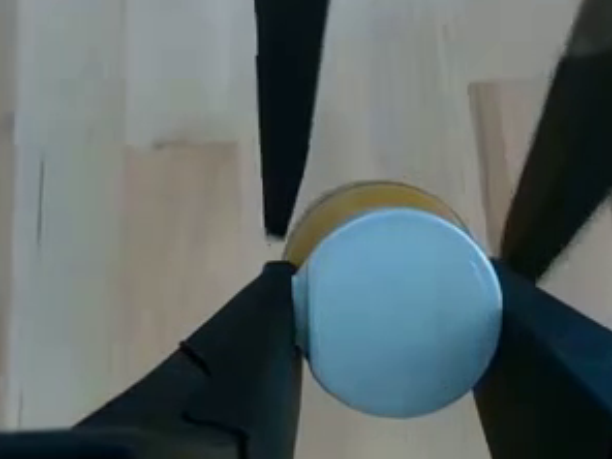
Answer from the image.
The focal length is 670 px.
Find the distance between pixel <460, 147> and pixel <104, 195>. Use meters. 0.134
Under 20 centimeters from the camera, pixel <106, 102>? no
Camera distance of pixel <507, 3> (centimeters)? 24.7
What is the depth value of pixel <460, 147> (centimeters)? 24.1
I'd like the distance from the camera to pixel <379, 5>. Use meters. 0.255
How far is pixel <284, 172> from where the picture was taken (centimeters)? 12.3
